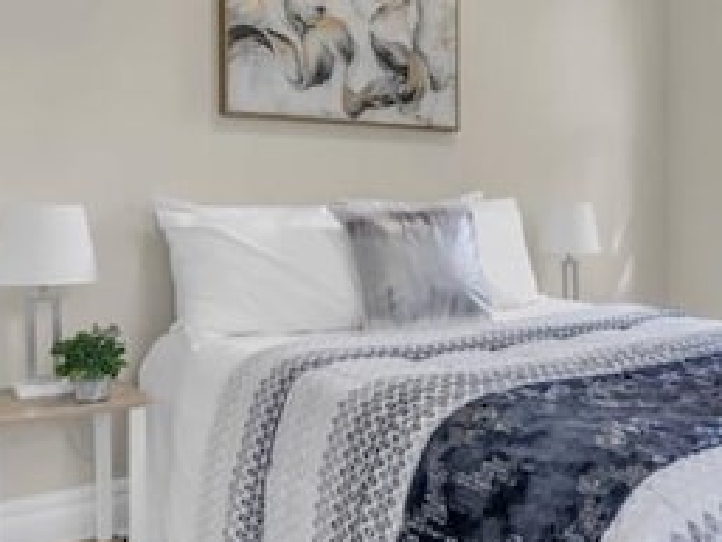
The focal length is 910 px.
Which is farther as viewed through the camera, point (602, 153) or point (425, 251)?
point (602, 153)

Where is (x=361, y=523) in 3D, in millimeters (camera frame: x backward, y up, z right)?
(-1719, -464, 9)

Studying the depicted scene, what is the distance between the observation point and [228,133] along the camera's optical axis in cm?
311

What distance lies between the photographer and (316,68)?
3.20 meters

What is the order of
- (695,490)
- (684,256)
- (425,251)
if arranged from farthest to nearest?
1. (684,256)
2. (425,251)
3. (695,490)

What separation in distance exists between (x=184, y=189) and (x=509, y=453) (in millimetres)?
1858

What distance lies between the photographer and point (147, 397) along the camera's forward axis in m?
2.55

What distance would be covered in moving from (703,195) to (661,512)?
10.5 ft

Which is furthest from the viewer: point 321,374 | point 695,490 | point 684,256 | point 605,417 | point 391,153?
point 684,256

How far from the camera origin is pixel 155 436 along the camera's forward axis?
2.67 m

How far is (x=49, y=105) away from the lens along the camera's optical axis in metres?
2.82

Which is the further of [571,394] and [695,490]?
[571,394]

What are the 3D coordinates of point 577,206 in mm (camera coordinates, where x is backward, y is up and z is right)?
(-3570, 261, 876)

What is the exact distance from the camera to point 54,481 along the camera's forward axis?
2.89 meters

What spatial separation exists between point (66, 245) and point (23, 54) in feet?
2.17

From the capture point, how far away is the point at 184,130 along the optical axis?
9.94 ft

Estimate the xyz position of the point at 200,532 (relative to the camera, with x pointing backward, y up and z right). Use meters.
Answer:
(-2.18, -0.59, -0.35)

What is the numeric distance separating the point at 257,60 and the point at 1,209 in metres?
0.90

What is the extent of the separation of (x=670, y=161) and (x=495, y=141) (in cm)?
109

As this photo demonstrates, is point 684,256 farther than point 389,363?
Yes

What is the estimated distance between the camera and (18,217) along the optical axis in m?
2.49

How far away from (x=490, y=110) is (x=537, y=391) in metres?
2.15

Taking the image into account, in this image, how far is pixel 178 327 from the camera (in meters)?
2.79
